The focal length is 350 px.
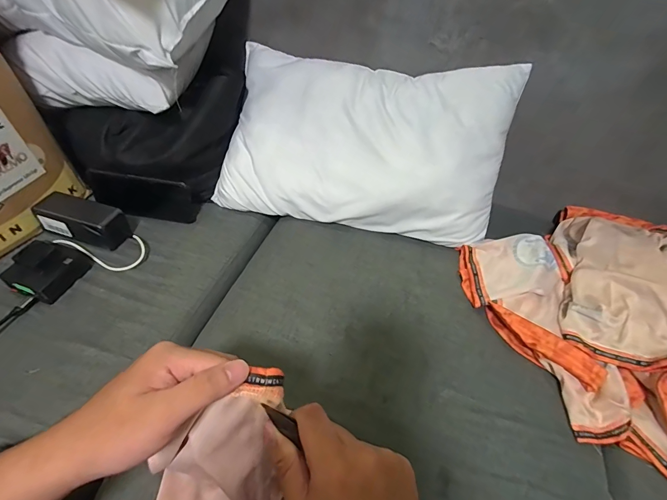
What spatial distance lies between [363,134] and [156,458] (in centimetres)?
50.4

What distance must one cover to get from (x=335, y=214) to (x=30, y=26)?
53.7 centimetres

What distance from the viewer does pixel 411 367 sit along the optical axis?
0.47 m

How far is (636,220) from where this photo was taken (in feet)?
2.21

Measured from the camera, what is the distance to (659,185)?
651mm

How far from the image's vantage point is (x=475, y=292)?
1.796 feet

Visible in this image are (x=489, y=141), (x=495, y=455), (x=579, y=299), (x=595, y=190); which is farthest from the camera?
(x=595, y=190)

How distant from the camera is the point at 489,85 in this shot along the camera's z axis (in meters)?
0.57

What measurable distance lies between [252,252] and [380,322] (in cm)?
25.0

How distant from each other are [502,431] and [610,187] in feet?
1.76

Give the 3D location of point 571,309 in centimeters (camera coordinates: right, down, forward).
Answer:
(33.4, 8.4, 49.3)

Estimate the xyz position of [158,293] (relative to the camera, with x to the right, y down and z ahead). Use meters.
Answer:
(-0.257, 0.063, 0.514)

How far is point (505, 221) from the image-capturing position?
0.73m

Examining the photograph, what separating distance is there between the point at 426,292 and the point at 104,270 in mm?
493

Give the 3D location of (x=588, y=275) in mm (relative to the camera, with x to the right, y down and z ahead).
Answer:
(391, 39, 539)

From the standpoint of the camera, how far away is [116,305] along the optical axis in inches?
19.37

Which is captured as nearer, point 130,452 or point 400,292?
point 130,452

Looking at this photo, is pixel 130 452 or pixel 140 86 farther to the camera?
pixel 140 86

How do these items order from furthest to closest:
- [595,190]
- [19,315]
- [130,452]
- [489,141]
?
[595,190]
[489,141]
[19,315]
[130,452]

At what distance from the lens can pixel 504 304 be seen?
51.5cm

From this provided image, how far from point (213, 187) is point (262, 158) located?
118 millimetres

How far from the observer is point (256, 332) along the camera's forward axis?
0.47 m

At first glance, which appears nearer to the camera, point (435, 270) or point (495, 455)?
point (495, 455)
